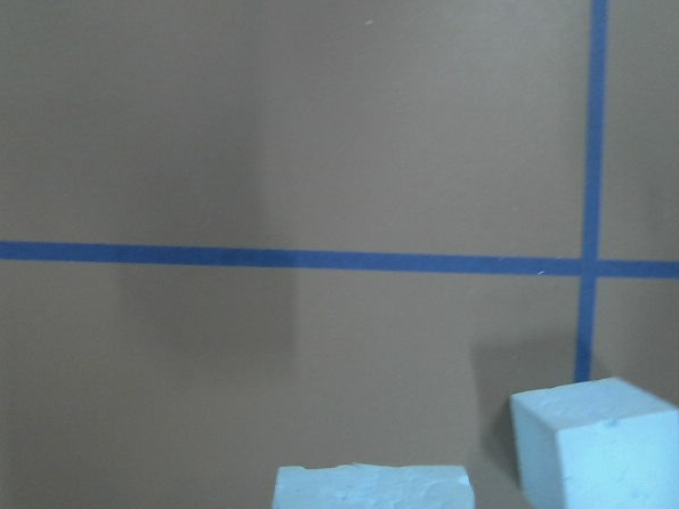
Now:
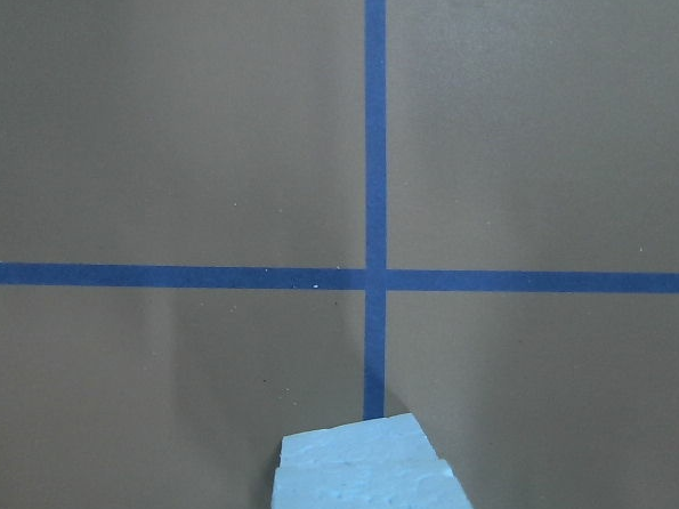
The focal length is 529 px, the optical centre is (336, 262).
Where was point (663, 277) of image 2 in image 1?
out of view
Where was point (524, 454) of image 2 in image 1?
hidden
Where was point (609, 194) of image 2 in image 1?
out of view
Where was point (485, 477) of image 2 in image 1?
hidden
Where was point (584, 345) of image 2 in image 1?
out of view
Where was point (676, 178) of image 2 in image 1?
out of view
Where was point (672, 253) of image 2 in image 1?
out of view
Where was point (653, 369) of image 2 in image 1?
out of view
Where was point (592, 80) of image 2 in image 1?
out of view
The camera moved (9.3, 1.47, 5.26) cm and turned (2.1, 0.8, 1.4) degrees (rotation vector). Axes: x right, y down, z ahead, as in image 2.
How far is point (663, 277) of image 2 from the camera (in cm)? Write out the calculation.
Match in image 1: out of view, so can't triangulate
Estimated depth: about 26.1 cm
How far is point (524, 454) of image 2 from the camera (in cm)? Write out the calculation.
Match in image 1: hidden, so can't triangulate
Estimated depth: about 25.8 cm
